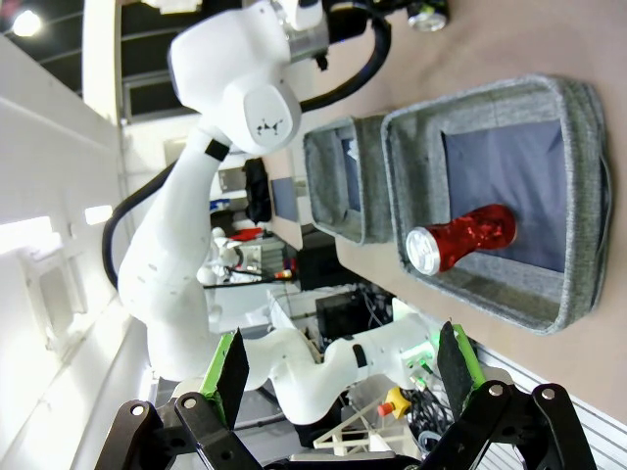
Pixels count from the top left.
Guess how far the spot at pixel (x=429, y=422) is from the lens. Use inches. 33.7 in
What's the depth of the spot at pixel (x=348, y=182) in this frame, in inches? 31.8 in
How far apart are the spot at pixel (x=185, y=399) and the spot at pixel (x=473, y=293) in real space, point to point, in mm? 373 mm
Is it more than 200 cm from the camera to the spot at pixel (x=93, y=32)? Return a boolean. true
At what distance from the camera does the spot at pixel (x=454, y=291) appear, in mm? 399 mm
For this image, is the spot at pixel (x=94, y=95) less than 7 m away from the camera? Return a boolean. true
